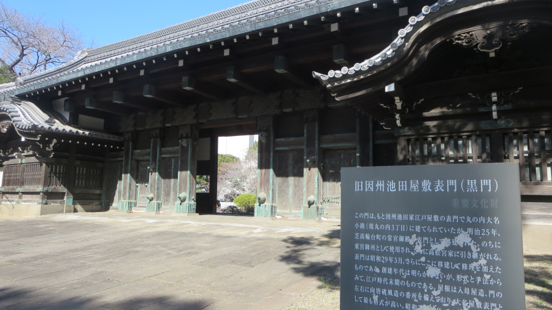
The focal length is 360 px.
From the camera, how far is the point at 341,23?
6.86 metres

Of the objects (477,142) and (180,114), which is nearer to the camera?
(477,142)

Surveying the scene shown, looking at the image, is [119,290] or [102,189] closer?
[119,290]

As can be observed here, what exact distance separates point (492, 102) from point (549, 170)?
1311 mm

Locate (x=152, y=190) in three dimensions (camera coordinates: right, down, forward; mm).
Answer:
(-4201, 1220, 12094)

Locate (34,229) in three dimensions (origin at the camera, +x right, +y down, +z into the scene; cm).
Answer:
(-581, 180, 857)

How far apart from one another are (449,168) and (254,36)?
585 centimetres

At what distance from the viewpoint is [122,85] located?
1072cm

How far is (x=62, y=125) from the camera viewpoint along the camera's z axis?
11648 millimetres

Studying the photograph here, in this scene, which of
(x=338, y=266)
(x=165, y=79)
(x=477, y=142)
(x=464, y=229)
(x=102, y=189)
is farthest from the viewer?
(x=102, y=189)

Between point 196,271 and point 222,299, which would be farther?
point 196,271

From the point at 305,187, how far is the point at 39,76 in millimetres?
10687

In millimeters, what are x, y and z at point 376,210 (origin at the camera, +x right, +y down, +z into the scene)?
(728, 401, 2568)

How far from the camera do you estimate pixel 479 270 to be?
220 centimetres

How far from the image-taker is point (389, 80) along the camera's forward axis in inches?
194

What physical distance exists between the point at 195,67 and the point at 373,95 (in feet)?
18.1

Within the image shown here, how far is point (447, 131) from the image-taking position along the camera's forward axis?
5656mm

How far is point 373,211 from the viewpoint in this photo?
258cm

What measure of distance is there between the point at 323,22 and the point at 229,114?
4663 mm

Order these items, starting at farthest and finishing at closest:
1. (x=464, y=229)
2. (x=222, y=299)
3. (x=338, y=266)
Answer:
1. (x=338, y=266)
2. (x=222, y=299)
3. (x=464, y=229)

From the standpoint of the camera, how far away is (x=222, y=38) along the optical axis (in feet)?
24.8

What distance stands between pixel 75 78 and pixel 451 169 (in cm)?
1055

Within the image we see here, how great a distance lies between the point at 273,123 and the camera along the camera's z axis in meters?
9.89
